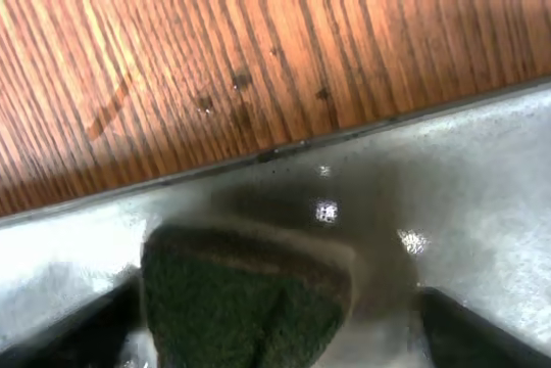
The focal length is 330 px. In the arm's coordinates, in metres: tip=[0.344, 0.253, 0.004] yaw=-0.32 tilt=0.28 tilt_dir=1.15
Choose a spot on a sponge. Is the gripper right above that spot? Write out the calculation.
Sponge: at (242, 301)
Where the gripper would land: (274, 302)
Gap right in the image ~ -0.009 m
Gap up in the image ~ 0.005 m
Image right, in the arm's axes = (cos(yaw), sin(yaw)) = (cos(-0.32), sin(-0.32)) = (0.949, -0.315)
Image up, in the arm's axes = (-sin(yaw), cos(yaw)) = (0.315, 0.949)
Move = gap right * image right + gap up * image up = -0.009 * (0.949, -0.315) + 0.005 * (0.315, 0.949) = (-0.007, 0.008) m
Goal = tip + move = (0.344, 0.253) + (-0.007, 0.008) = (0.337, 0.261) m
Length of the move = sqrt((-0.007)**2 + 0.008**2) = 0.011 m
Lined up (within 0.02 m)? 0.011 < 0.02, so yes
